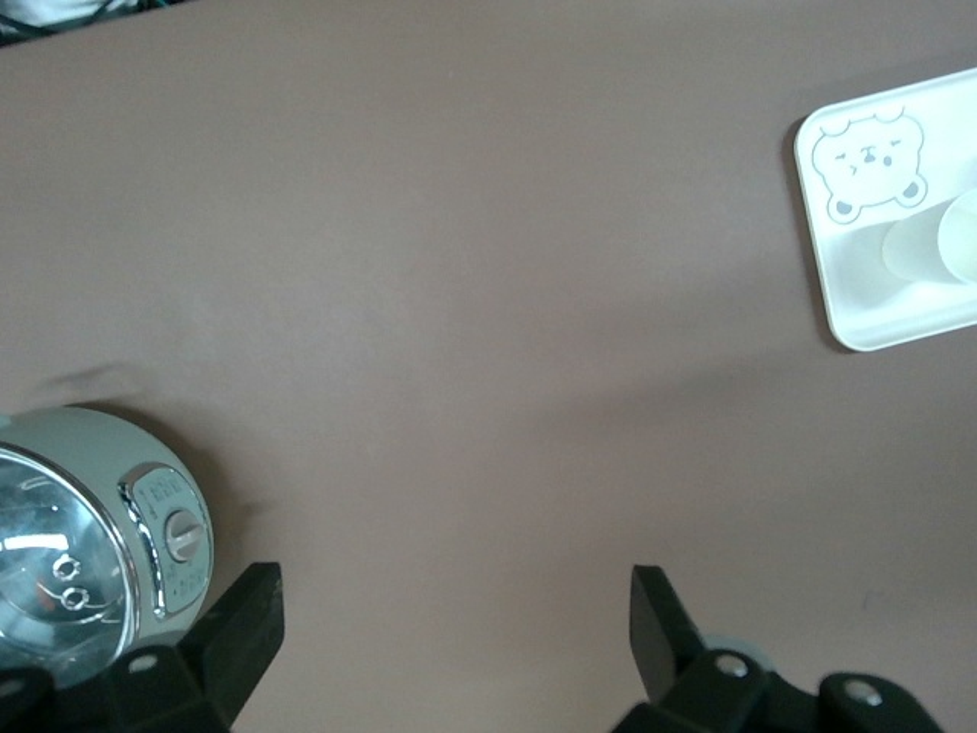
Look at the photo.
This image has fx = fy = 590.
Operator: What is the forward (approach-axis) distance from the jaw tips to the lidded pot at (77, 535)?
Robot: 297mm in the pointing direction.
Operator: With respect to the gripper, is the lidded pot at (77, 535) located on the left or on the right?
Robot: For the lidded pot at (77, 535), it's left.
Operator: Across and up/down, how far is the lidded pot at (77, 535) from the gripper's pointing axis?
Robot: You'd move 323mm left and 94mm down.
